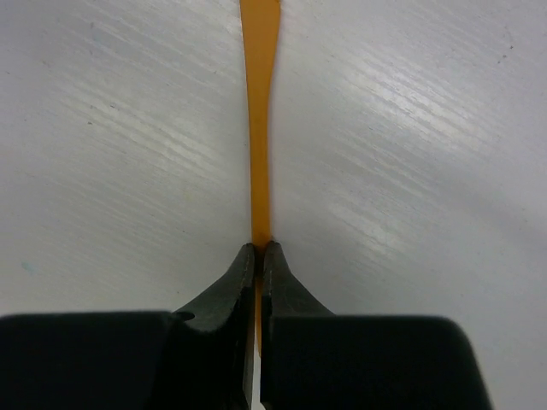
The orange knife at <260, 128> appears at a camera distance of 0.128 metres.
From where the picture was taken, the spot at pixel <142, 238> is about 0.149 metres away.
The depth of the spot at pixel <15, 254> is 0.154 metres.
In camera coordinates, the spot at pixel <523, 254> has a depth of 0.145 metres.
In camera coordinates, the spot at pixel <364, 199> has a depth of 0.138 metres.
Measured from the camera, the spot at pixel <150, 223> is 0.146 metres away.
